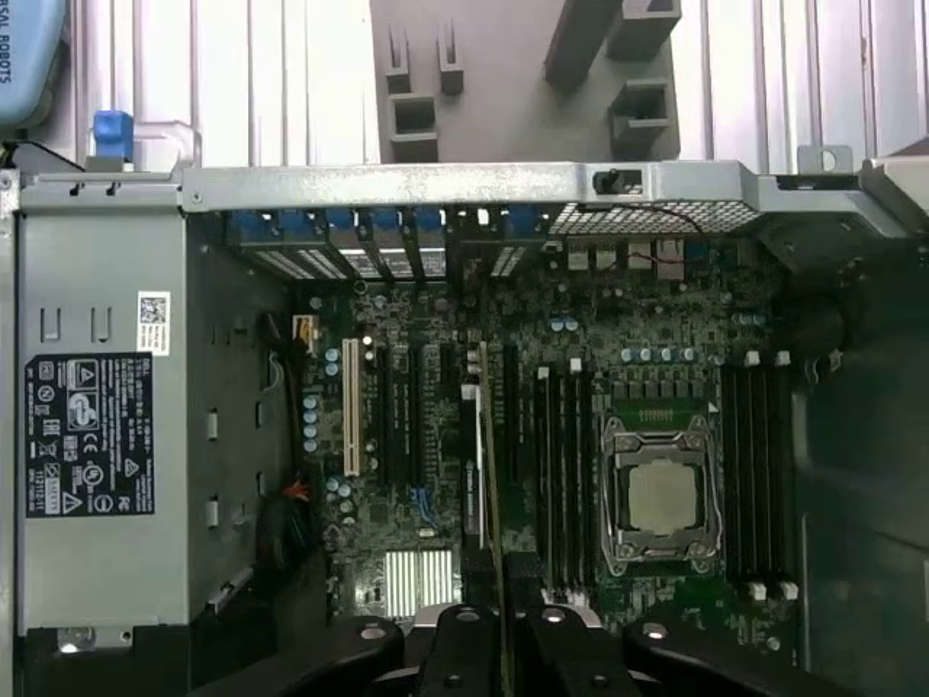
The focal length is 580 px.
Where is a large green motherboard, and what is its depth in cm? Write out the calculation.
Pixel: (636, 381)
Edge pixels: (303, 466), (788, 449)
Apparent size = √((788 - 303)² + (466 - 449)²) = 485 px
Real size ≈ 31.7 cm
Depth = focal length · real size / apparent size = 580 · 31.7 / 485 = 37.9 cm
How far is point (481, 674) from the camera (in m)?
0.092
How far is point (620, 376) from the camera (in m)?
0.378
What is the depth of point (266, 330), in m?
0.321
